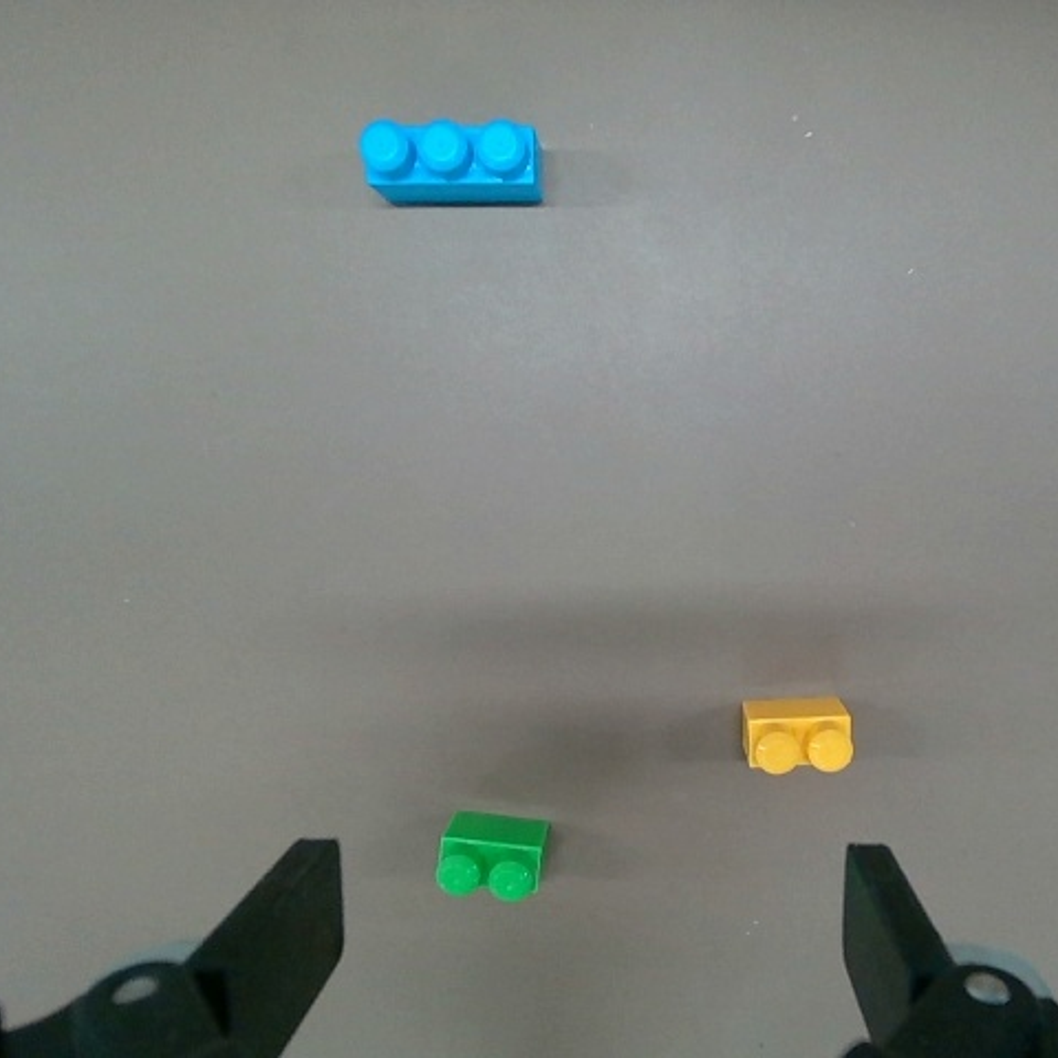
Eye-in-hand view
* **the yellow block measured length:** 7cm
